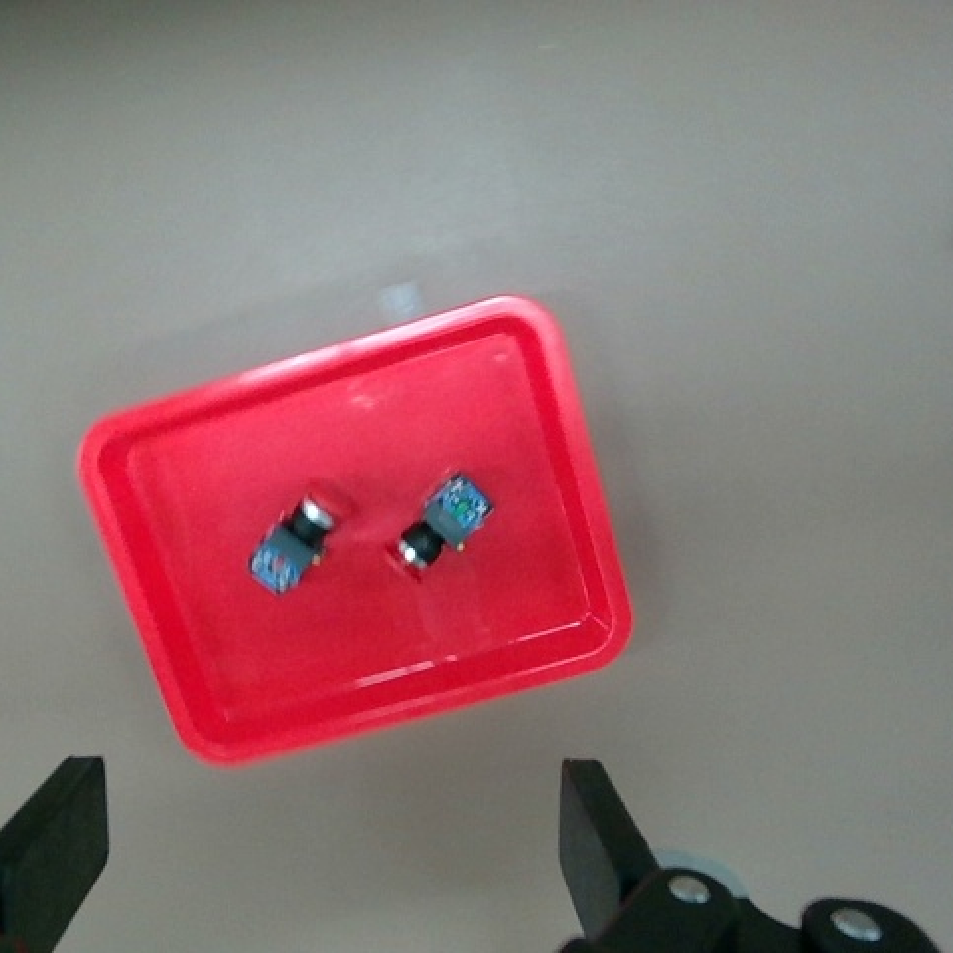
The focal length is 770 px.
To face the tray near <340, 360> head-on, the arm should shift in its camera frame up.
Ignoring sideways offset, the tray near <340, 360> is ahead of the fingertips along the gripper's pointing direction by fourteen inches.
